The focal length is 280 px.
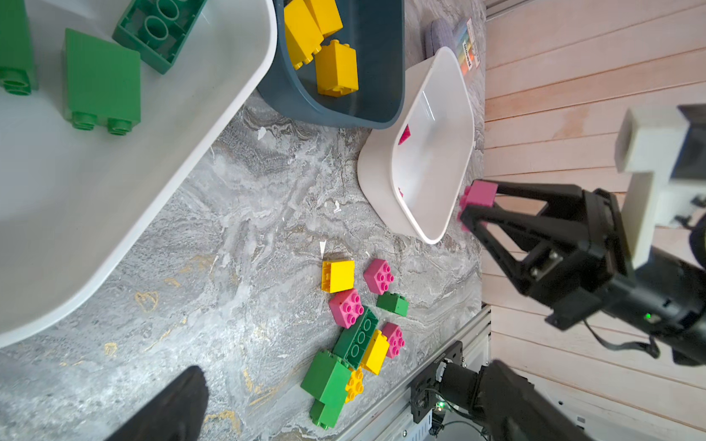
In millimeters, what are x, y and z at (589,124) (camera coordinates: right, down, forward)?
(514, -197, 633)

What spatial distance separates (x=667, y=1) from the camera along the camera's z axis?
0.546 m

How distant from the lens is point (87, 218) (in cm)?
16.6

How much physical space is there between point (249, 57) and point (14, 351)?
21.8cm

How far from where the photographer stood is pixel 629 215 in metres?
0.205

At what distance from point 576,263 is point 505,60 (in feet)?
2.325

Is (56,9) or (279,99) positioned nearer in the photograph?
(56,9)

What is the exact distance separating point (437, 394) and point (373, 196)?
0.387 metres

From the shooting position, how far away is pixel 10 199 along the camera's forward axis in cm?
14.6

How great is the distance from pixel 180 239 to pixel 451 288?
0.520m

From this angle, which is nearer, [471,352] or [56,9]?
[56,9]

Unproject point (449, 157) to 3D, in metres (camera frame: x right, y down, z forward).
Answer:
(0.160, -0.099, 0.478)

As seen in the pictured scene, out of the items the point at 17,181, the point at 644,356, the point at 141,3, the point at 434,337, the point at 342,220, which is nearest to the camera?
the point at 17,181

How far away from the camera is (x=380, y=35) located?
32.2 centimetres

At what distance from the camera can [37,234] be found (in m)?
0.153

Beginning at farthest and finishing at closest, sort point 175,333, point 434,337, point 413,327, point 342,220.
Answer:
point 434,337, point 413,327, point 342,220, point 175,333

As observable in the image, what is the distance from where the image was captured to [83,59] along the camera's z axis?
14.2cm

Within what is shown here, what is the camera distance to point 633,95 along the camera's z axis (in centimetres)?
58.5

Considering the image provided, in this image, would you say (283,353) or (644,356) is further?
(644,356)

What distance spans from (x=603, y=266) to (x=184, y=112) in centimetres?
30.9

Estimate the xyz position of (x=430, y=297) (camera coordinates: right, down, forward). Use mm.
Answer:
(140, 131, 522)

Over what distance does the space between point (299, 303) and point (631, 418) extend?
0.801 meters

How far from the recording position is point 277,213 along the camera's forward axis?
27.5 centimetres
